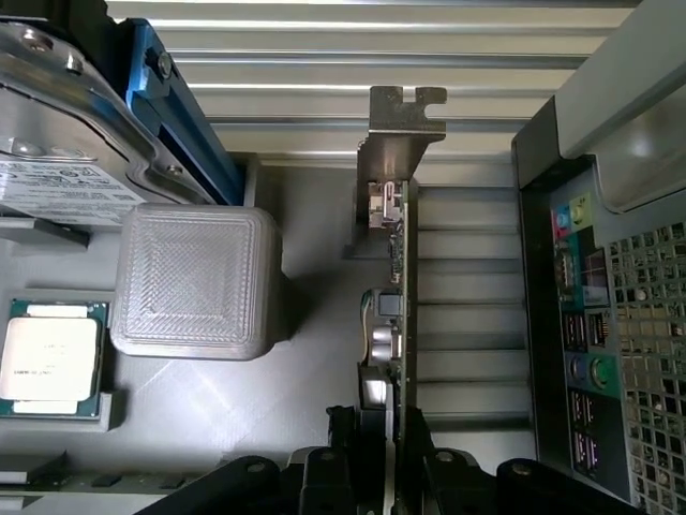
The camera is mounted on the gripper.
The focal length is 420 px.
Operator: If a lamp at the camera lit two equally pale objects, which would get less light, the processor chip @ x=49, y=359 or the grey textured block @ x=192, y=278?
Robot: the processor chip
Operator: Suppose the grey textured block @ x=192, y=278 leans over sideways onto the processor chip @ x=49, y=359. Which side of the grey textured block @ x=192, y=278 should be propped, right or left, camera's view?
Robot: left
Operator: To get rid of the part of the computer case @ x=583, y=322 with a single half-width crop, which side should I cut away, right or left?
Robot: right
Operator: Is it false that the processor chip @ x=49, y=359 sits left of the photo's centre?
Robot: no
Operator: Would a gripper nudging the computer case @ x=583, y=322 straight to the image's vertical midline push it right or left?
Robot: left
